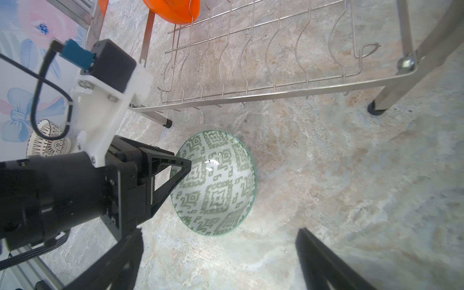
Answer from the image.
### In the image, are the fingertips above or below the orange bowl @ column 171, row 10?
below

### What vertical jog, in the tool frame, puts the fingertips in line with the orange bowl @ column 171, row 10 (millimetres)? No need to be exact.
up by 146

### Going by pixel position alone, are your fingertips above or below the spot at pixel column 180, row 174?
below

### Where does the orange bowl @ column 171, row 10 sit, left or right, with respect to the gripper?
left

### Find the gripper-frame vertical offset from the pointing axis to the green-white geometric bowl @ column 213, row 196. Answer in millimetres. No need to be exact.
down by 69

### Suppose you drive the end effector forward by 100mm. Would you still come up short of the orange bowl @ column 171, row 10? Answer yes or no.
yes

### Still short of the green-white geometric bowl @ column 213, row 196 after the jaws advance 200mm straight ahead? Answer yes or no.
no

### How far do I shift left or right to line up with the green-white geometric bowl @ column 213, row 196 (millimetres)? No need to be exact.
left by 6

